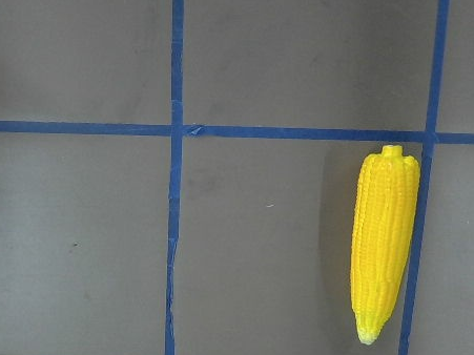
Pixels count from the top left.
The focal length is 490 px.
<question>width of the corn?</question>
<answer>To fit around the corn, the fingers should spread 1.8 in.</answer>
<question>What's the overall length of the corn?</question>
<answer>The longest side of the corn is approximately 7.4 in.</answer>
